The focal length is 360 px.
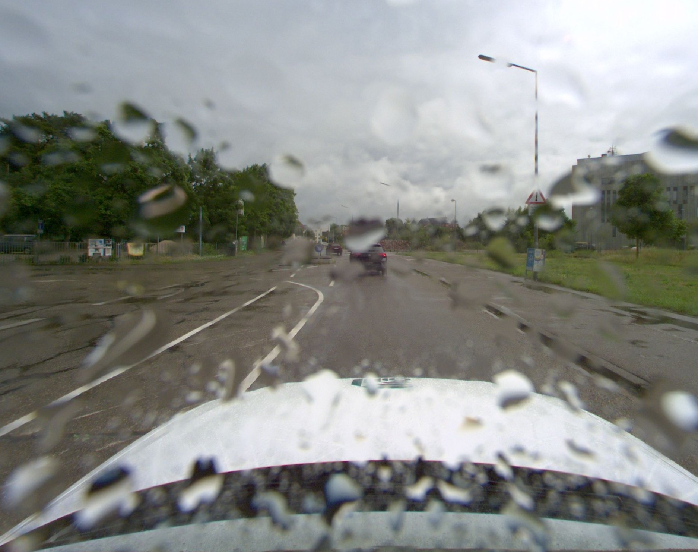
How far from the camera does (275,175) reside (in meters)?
56.0

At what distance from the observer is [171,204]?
1102 inches

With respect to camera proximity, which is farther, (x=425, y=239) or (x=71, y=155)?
(x=425, y=239)

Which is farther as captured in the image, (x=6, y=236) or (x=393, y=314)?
(x=6, y=236)

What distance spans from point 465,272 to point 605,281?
639 centimetres

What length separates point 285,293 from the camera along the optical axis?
450 inches

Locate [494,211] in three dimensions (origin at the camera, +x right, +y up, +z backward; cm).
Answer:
(602, 259, -1418)

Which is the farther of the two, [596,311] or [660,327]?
[596,311]

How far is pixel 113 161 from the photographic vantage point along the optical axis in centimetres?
2254

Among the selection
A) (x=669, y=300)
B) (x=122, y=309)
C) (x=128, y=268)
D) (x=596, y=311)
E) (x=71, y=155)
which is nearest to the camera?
(x=596, y=311)

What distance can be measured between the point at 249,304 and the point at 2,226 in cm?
5566

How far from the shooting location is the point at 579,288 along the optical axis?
10928mm

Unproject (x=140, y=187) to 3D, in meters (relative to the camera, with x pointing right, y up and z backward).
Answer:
(-12.77, 5.48, -22.99)

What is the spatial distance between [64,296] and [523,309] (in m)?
13.2

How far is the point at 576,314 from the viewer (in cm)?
706

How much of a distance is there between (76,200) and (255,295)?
16.8 meters

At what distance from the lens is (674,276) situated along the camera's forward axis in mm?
14756

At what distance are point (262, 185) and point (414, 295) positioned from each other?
48.6 metres

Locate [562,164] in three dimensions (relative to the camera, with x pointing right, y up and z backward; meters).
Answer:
(8.16, 4.17, -12.84)

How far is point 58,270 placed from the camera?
68.0ft

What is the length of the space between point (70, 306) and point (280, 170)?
49.9m

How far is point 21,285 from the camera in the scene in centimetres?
1513

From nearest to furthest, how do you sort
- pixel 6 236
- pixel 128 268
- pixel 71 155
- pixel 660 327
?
pixel 660 327 → pixel 128 268 → pixel 71 155 → pixel 6 236
